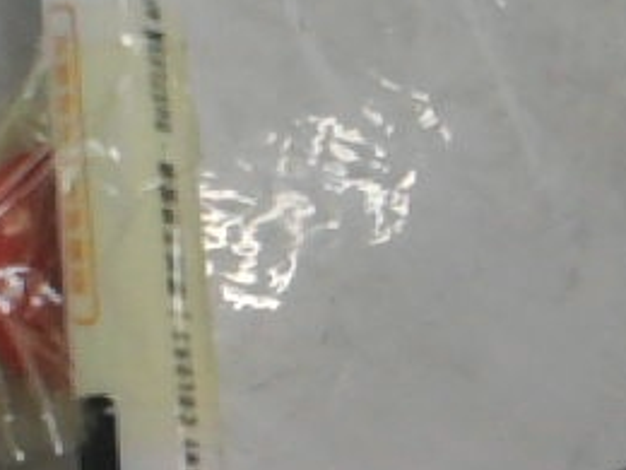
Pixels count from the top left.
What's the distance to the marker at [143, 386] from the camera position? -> Roughly 117 millimeters
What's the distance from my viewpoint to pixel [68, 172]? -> Roughly 121 millimeters
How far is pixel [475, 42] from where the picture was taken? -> Roughly 202 millimeters
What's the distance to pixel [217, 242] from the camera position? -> Roughly 160 millimeters
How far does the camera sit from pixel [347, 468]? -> Roughly 167 millimeters
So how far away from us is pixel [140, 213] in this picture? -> Roughly 120 millimeters
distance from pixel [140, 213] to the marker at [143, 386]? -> Roughly 18 millimeters
